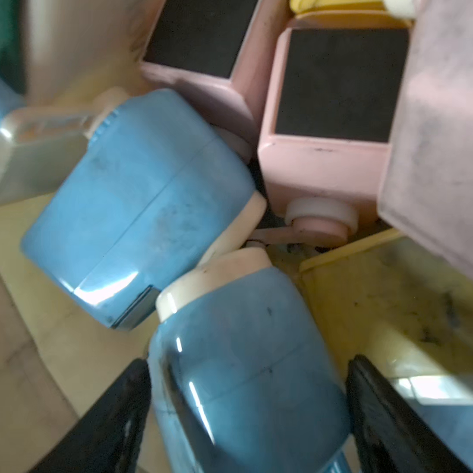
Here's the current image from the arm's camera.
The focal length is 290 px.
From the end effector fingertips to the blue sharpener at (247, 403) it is 0.6 inches.
